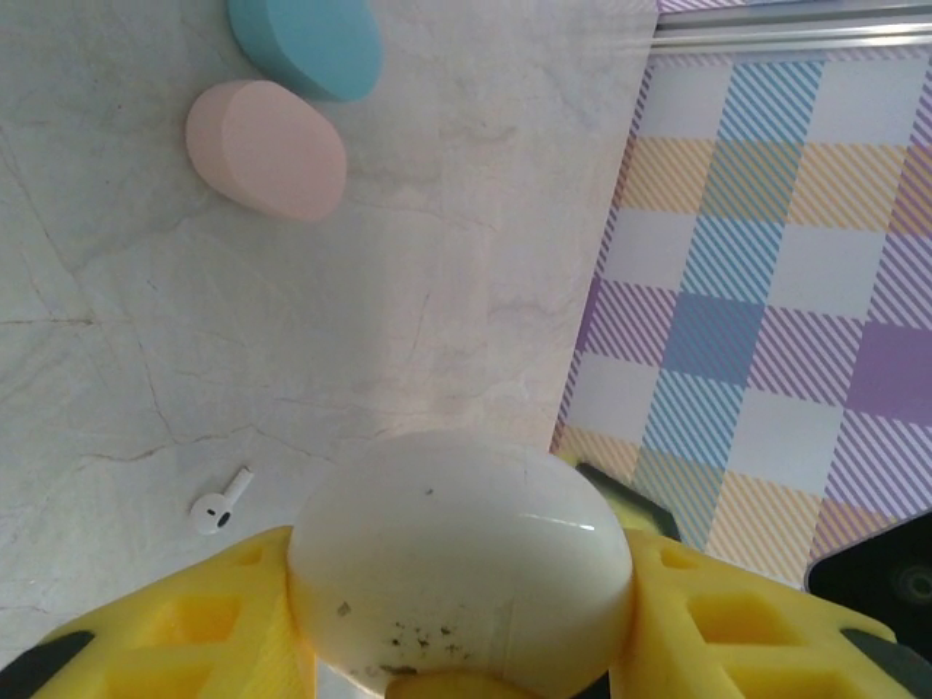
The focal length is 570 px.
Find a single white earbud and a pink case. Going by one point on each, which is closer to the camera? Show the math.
Single white earbud: at (219, 504), depth: about 23.7 cm
Pink case: at (267, 149), depth: about 19.3 cm
Comparison: 19.3 < 23.7
Answer: pink case
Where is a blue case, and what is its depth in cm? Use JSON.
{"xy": [306, 41], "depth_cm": 19.8}
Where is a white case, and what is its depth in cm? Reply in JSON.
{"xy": [463, 510], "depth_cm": 7.3}
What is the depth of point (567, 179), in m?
0.486
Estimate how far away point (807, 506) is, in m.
0.551
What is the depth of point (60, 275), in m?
0.169
